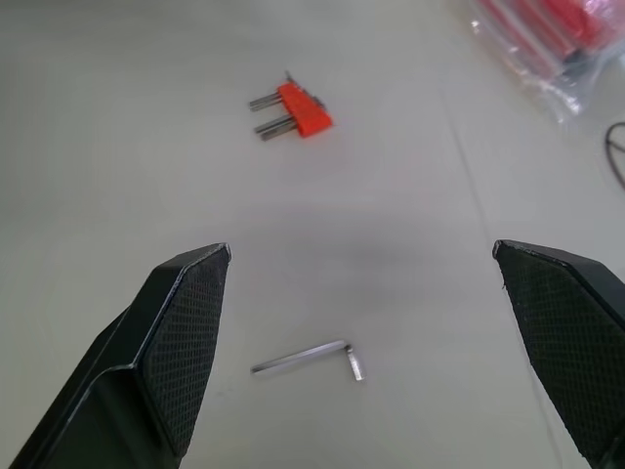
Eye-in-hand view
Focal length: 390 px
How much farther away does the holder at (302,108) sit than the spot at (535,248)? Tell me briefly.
21.6cm.
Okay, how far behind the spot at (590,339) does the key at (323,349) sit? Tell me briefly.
16.9cm more distance.
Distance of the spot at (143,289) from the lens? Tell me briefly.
I'd say 7.3cm.
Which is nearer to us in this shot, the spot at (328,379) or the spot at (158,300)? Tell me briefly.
It looks like the spot at (158,300) is nearer.
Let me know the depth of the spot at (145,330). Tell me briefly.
Depth: 6.1cm.
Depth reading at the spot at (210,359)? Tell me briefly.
It's 8.5cm away.
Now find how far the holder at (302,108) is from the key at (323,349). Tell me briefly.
roughly 18.3cm
